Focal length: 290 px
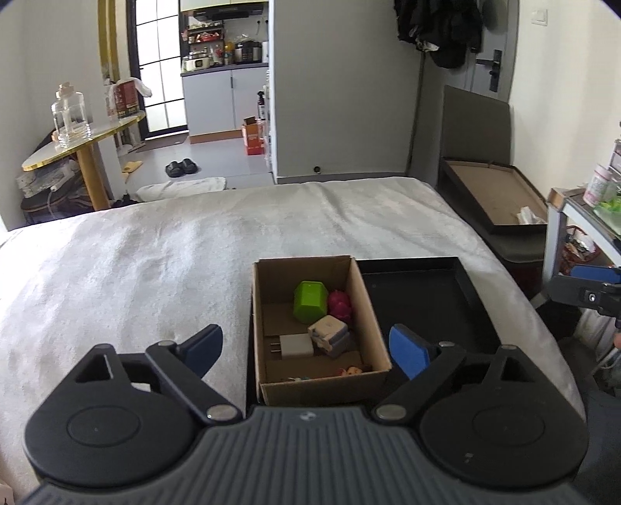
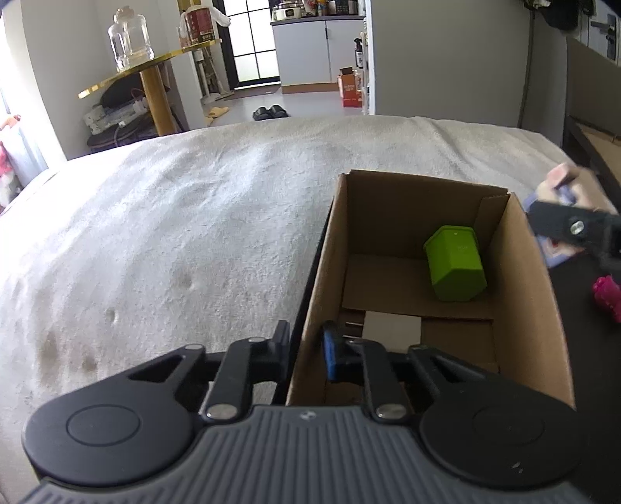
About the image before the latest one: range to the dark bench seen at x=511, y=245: 621 millimetres
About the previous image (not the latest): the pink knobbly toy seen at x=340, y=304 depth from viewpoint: 402 millimetres
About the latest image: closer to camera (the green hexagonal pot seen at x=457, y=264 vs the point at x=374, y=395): the point at x=374, y=395
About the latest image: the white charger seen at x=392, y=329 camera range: 196 millimetres
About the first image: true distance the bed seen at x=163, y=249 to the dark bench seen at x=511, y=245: 863 millimetres
